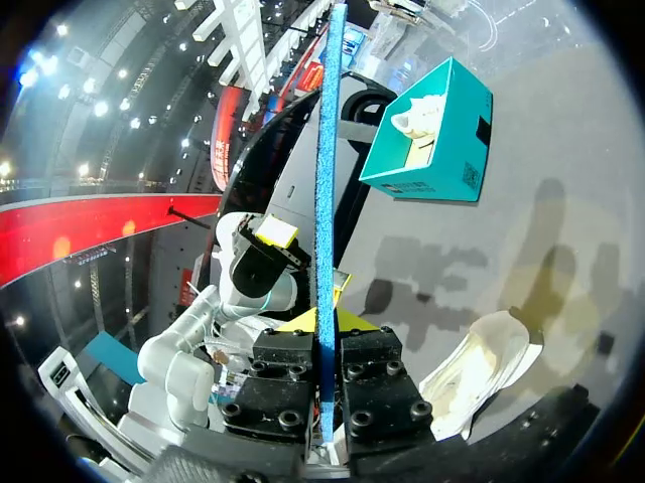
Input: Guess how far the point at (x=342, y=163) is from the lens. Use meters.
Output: 2.521
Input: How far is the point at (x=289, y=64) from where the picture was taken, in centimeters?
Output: 581.9
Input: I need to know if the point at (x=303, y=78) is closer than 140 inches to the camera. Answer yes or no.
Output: no
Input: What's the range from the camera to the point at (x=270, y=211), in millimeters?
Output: 2475
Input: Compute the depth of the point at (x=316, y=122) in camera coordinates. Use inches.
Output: 92.9
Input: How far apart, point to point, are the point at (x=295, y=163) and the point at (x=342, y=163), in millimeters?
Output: 565
